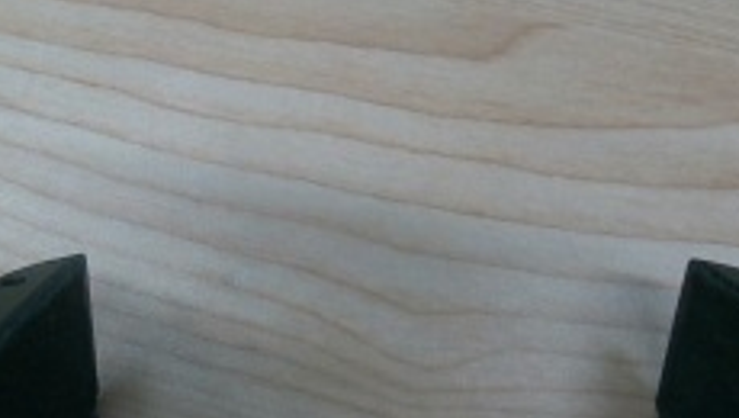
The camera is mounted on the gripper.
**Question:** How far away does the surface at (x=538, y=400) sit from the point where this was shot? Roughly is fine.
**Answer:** About 11 cm from the camera.

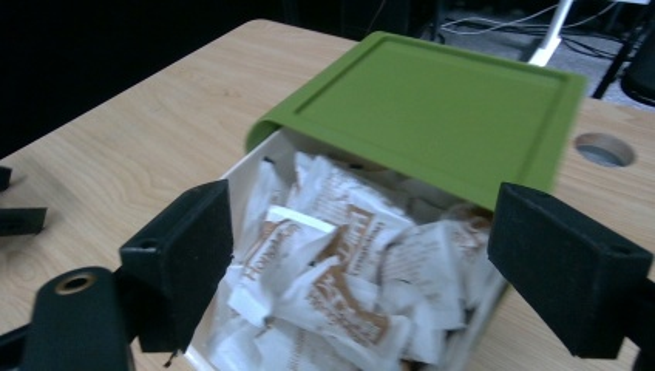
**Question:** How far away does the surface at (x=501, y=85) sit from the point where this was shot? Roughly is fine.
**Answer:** About 20 cm from the camera.

